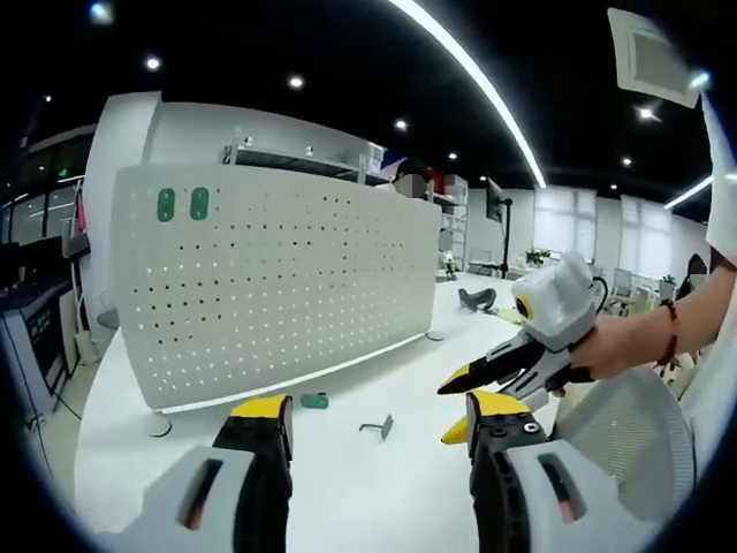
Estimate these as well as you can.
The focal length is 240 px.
The white pegboard mounting plate near [276, 288] is how far from the camera? Answer: about 36.4 cm
Distance from the small metal hook near [384, 427] to the white pegboard mounting plate near [276, 288]? Answer: about 26.6 cm
How far apart are pixel [242, 387] and pixel [455, 191] in real space, point to point? Answer: about 530.8 cm
If you measured from the camera, would the small metal hook near [384, 427] or pixel [455, 191] be closer? Answer: the small metal hook near [384, 427]
Of pixel [242, 387] and pixel [285, 81], which is a longer way from the camera? Answer: pixel [285, 81]
